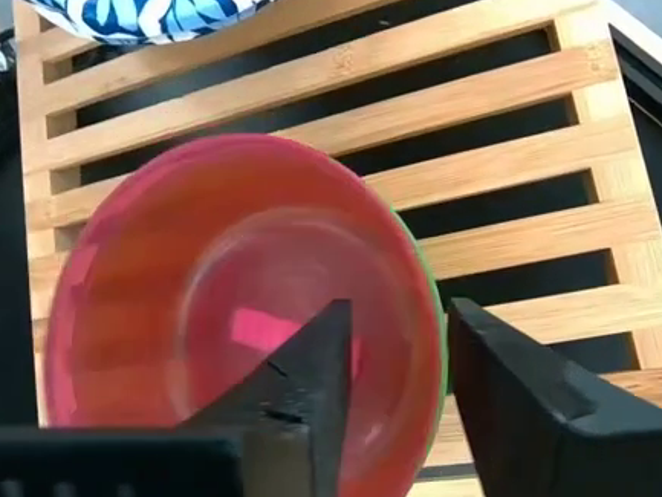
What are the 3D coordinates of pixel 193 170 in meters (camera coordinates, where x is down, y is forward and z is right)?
(-0.023, 0.147, -0.039)

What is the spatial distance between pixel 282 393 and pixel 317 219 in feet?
0.322

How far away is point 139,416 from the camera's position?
16.5cm

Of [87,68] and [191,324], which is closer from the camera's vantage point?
[191,324]

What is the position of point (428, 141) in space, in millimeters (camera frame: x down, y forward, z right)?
(-42, 193, 39)

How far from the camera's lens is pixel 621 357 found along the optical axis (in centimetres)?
15.8

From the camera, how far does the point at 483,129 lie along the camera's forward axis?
187mm

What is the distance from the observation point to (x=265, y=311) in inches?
6.74

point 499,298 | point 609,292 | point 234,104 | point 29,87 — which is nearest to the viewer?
point 609,292

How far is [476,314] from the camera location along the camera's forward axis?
94 millimetres

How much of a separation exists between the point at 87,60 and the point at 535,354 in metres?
0.244

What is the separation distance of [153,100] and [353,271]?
13.9 centimetres

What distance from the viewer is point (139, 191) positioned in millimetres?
149

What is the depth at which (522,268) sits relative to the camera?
0.578ft

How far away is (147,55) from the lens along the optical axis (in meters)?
0.229

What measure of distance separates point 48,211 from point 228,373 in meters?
0.131

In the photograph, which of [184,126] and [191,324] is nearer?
[191,324]

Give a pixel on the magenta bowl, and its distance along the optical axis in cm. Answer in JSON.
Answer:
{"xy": [236, 312], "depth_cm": 17.4}
